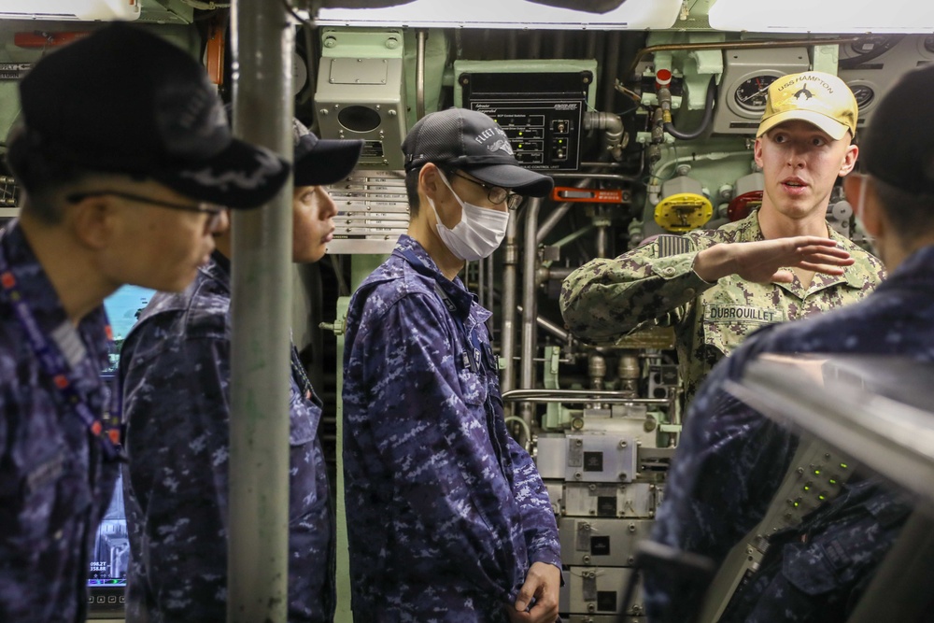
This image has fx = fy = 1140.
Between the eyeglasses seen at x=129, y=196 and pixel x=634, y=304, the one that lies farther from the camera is pixel x=634, y=304.
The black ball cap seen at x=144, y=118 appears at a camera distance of 3.7ft.
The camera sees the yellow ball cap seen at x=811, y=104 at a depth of 6.5ft.
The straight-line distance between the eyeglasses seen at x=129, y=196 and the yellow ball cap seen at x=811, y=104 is 4.2ft.
